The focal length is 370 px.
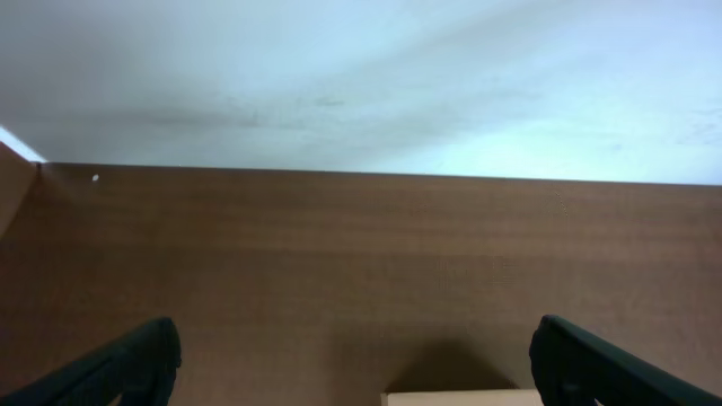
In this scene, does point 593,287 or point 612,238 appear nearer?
point 593,287

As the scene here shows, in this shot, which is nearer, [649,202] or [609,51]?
[609,51]

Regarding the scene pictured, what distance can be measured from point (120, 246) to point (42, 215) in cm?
15.5

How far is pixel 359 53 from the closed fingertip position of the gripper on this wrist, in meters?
0.405

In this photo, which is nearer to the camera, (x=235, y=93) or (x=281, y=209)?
(x=235, y=93)

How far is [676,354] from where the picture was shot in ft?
1.714

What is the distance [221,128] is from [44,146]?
32.8 centimetres

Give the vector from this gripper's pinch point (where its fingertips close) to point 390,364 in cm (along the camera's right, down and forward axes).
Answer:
(4.0, 19.0, 41.3)

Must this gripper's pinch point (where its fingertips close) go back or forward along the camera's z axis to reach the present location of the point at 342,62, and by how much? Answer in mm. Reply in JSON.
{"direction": "forward", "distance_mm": 356}

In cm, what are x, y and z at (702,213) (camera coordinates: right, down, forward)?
(59.6, 1.7, 63.6)

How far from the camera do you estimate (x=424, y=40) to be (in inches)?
16.58

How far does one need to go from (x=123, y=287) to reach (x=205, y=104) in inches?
11.98

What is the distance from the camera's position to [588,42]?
41.7 centimetres

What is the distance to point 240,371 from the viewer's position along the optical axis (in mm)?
499

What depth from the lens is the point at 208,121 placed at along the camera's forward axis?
551mm

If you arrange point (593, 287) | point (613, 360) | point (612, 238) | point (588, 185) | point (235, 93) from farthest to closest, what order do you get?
point (588, 185)
point (612, 238)
point (593, 287)
point (235, 93)
point (613, 360)

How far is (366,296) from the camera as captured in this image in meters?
0.554

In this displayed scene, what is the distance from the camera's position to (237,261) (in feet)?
1.892

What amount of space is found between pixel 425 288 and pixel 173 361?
499mm

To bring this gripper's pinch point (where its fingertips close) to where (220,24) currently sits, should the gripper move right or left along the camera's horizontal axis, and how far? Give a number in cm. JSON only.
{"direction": "left", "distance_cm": 15.9}

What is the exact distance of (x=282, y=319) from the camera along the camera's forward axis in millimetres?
535

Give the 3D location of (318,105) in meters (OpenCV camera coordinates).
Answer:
(-0.062, -0.139, 0.517)

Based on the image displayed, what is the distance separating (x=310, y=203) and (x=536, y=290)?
38.8 centimetres

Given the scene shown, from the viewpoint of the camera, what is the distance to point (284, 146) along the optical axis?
0.600 metres

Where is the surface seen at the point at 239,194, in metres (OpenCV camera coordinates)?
(-0.213, -0.016, 0.635)

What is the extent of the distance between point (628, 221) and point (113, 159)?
90.8 cm

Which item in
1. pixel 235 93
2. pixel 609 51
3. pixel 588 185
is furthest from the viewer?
pixel 588 185
